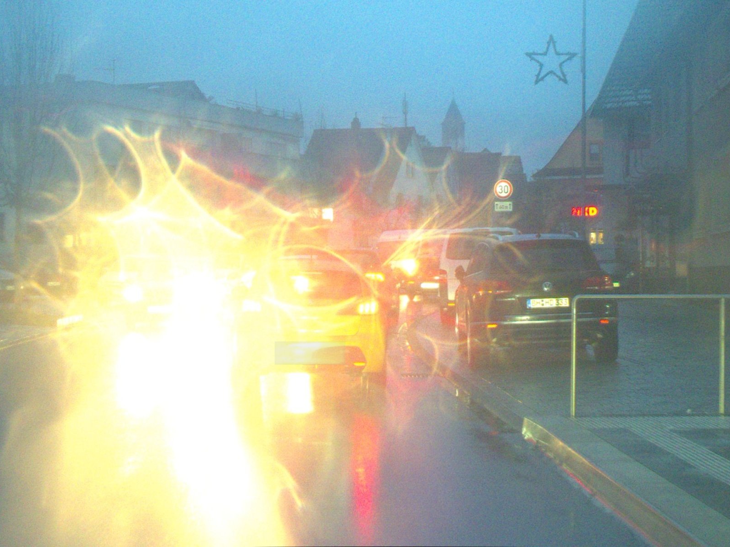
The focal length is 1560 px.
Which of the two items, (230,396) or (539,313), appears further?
(539,313)

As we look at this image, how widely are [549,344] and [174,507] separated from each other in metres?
10.8

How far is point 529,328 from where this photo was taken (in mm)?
19548

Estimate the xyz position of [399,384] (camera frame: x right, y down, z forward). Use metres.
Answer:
(0.37, 1.16, 16.43)

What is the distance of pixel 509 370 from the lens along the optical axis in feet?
64.2

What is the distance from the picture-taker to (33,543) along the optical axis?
26.6ft

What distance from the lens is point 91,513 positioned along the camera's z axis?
29.6 ft

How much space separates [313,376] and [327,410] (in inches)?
15.2

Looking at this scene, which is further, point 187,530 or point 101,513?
point 101,513

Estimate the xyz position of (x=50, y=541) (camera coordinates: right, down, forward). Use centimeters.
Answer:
(-164, 139, 819)

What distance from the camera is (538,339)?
1959 centimetres

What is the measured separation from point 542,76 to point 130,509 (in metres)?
39.6

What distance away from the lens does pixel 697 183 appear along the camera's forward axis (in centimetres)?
3845

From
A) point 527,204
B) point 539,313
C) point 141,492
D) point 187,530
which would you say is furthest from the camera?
point 527,204

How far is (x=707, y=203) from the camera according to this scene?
125 ft

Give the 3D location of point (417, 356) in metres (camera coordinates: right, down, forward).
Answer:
(0.54, 0.85, 16.20)

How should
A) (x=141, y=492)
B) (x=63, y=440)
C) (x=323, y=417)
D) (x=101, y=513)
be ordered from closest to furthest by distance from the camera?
(x=101, y=513) < (x=141, y=492) < (x=63, y=440) < (x=323, y=417)

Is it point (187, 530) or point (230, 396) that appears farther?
point (230, 396)

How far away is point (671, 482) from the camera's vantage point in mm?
9334

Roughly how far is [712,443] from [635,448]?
613mm

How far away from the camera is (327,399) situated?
53.4 feet

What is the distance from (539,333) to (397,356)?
3.64m

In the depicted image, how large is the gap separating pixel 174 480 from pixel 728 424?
4.80 metres
